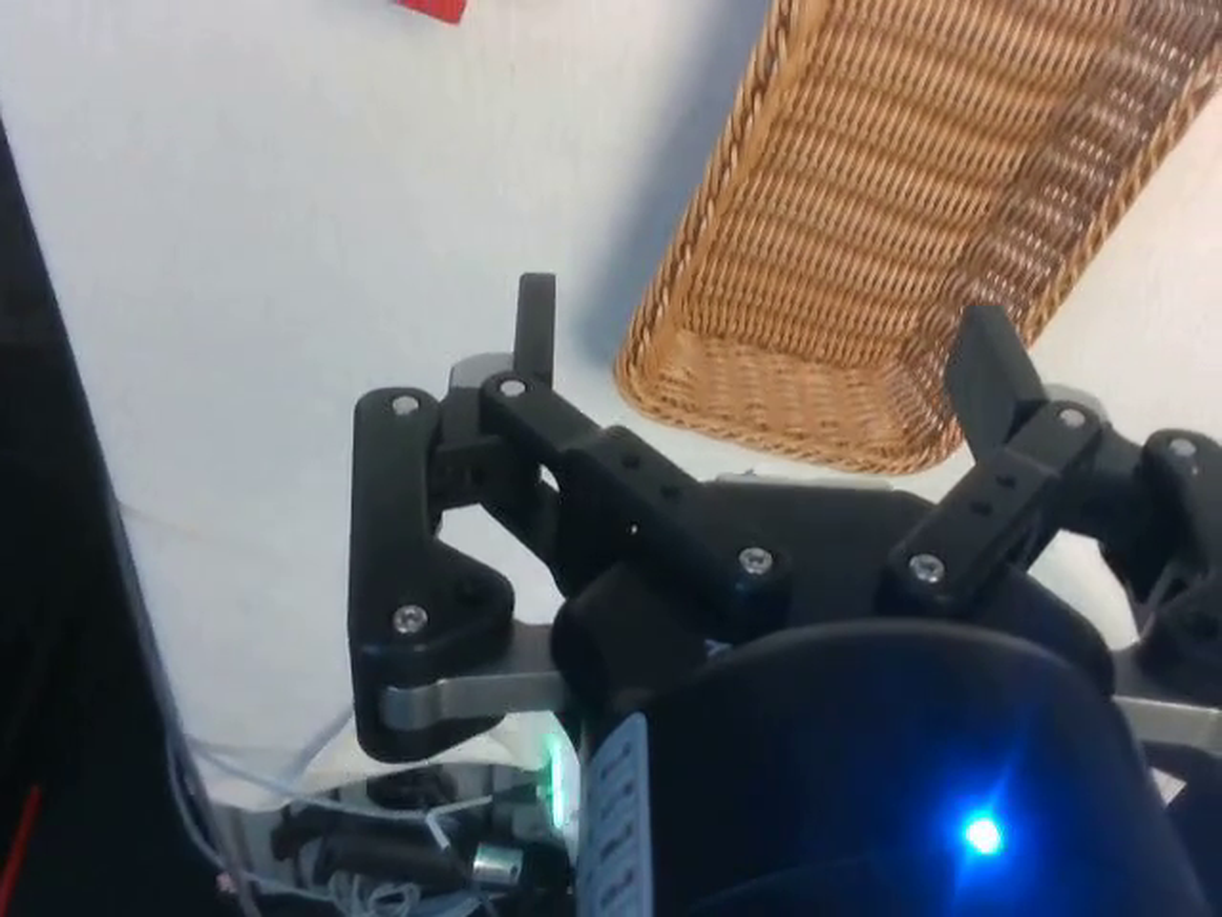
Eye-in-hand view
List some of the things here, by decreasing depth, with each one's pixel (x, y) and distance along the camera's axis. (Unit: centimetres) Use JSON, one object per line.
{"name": "red object", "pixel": [14, 862], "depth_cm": 104.3}
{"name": "brown wicker basket", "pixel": [879, 170], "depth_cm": 56.1}

